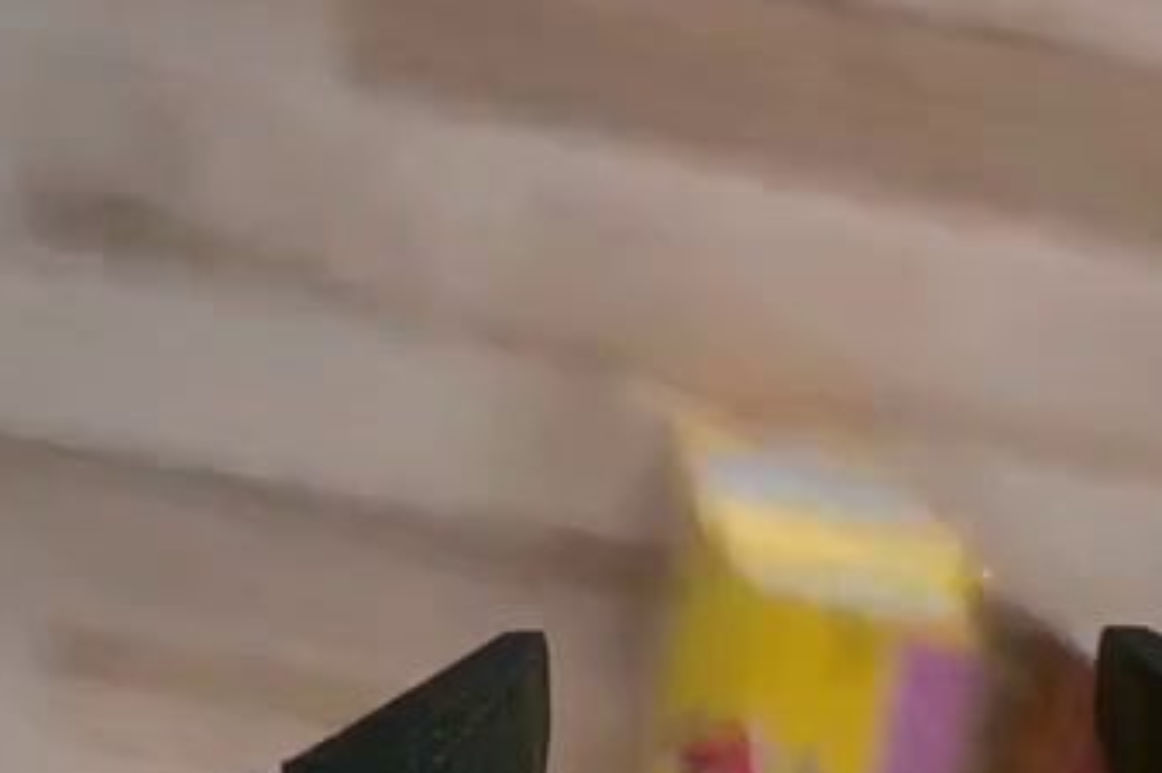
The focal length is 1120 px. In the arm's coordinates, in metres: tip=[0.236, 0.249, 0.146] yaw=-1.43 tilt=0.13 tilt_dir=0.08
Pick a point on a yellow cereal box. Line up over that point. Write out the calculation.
Yellow cereal box: pixel (813, 726)
Spot straight below the gripper: (805, 580)
Offset right in the picture ≈ 0.001 m
Offset up in the picture ≈ -0.018 m
Picture right, in the arm's axes = (cos(yaw), sin(yaw)) = (cos(-1.43), sin(-1.43)) = (0.140, -0.990)
Picture up, in the arm's axes = (-sin(yaw), cos(yaw)) = (0.990, 0.140)
Move = offset right × picture right + offset up × picture up = 0.001 × (0.140, -0.990) + (-0.018) × (0.990, 0.140) = (-0.018, -0.004) m
Target = tip + move = (0.236, 0.249) + (-0.018, -0.004) = (0.218, 0.245) m
Length of the move = √((-0.018)² + (-0.004)²) = 0.018 m
Lined up to begin with (within 0.02 m)? 0.018 < 0.02, so yes
